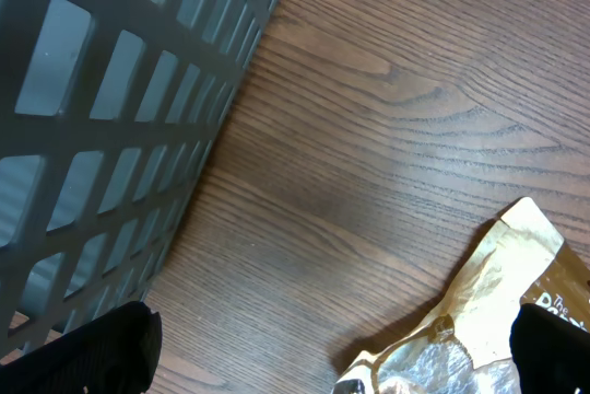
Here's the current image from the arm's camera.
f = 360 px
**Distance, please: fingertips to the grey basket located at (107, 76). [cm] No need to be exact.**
9

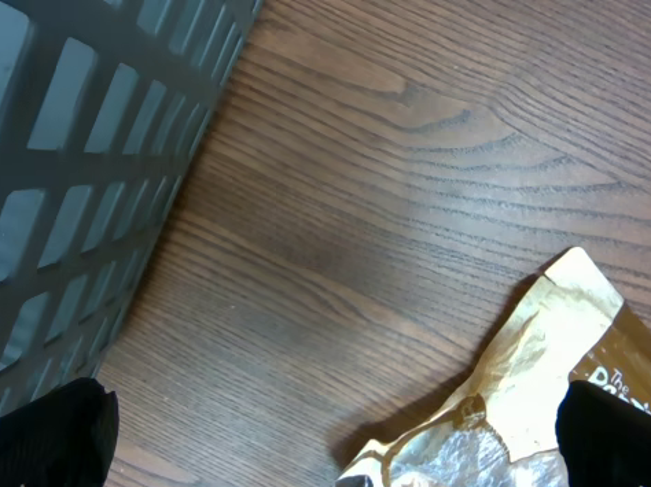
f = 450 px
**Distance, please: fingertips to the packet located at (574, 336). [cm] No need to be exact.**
20

